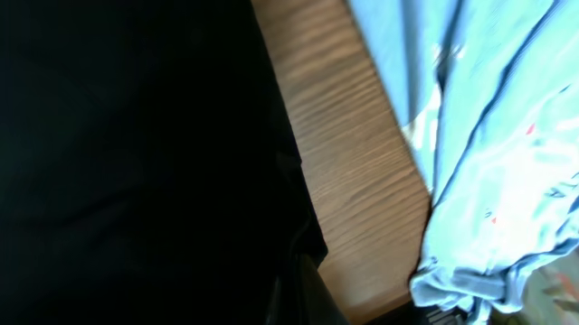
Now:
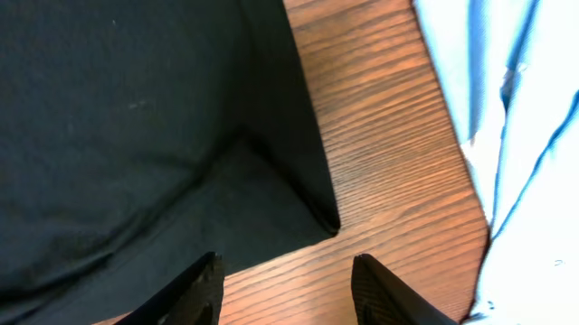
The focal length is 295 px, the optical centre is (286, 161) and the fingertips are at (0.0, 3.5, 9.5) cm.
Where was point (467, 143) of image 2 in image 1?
[407, 127]
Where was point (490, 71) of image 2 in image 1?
[426, 53]
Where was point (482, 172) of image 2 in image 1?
[422, 150]
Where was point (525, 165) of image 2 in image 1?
[460, 139]
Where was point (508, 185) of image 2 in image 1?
[447, 158]
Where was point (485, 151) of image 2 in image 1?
[424, 131]
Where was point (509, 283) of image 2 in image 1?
[449, 238]
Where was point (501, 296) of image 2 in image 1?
[445, 249]
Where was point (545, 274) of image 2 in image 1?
[478, 225]
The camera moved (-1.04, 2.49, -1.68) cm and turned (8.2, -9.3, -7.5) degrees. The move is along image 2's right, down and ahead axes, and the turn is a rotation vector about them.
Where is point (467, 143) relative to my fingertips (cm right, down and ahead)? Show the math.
In image 1: (407, 127)
Lens distortion: small
With the camera's turn undone = (407, 127) rotated by (-8.2, 9.3, 7.5) degrees = (468, 189)
Disparity in y = 189 − 143 = 46 px
Pixels from centre = 189 − 161 = 28 px
Depth = (focal length × move down − pixels from centre × move ahead) ÷ disparity = (295 × 2.49 − 28 × (-1.68)) ÷ 46 = (734.55 − (-47.04)) ÷ 46 = 781.59 ÷ 46 = 17.0 cm
Right of the camera = (x − centre x) × depth ÷ focal length = (467 − 286) × 17.0 ÷ 295 = 10.4 cm
Down from the camera = (y − centre y) × depth ÷ focal length = (143 − 161) × 17.0 ÷ 295 = -1.0 cm
Offset = (right, down, depth) − fingertips = (10.4, -1.0, 17.0) − (0.0, 3.5, 9.5) = (10.4, -4.5, 7.5) cm
If I closed now, would that point be between the fingertips? no
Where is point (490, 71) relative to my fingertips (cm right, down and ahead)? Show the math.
In image 1: (426, 53)
Lens distortion: small
With the camera's turn undone = (426, 53) rotated by (-8.2, 9.3, 7.5) degrees = (494, 114)
Disparity in y = 114 − 71 = 43 px
Pixels from centre = 114 − 161 = -47 px
Depth = (focal length × move down − pixels from centre × move ahead) ÷ disparity = (295 × 2.49 − (-47) × (-1.68)) ÷ 43 = (734.55 − 78.96) ÷ 43 = 655.59 ÷ 43 = 15.2 cm
Right of the camera = (x − centre x) × depth ÷ focal length = (490 − 286) × 15.2 ÷ 295 = 10.5 cm
Down from the camera = (y − centre y) × depth ÷ focal length = (71 − 161) × 15.2 ÷ 295 = -4.6 cm
Offset = (right, down, depth) − fingertips = (10.5, -4.6, 15.2) − (0.0, 3.5, 9.5) = (10.5, -8.1, 5.7) cm
If I closed now, would that point be between the fingertips? no
